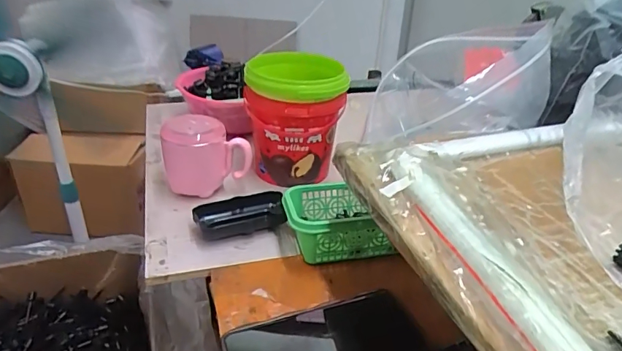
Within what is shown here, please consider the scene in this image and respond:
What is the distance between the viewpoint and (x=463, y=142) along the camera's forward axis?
416 mm

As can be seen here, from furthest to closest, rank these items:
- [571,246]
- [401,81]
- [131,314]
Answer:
[131,314]
[401,81]
[571,246]

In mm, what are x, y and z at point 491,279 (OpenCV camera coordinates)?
(102, 59, 254)

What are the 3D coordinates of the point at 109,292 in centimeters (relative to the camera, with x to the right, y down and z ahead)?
(-41.1, 23.7, 91.3)

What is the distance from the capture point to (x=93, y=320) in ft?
2.809

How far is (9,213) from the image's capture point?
5.361 ft

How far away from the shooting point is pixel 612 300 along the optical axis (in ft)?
0.859

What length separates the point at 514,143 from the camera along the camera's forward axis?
426 millimetres

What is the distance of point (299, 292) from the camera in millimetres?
444

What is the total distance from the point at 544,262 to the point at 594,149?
0.186m

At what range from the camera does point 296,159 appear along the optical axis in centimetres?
59.5

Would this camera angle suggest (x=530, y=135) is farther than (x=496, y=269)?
Yes

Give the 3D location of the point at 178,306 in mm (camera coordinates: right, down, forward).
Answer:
(-232, 228, 784)

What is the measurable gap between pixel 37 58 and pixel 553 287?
0.961 meters

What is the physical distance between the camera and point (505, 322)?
0.233 metres

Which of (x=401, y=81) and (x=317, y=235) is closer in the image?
(x=317, y=235)

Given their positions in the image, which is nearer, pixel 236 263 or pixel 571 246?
pixel 571 246

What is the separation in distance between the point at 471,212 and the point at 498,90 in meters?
0.215

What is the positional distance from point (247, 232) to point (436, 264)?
281 mm

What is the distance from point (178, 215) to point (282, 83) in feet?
0.671

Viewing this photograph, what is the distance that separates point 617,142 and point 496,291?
0.294 metres

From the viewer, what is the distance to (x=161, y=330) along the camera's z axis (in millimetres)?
830

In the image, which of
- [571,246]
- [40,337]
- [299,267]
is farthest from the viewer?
[40,337]
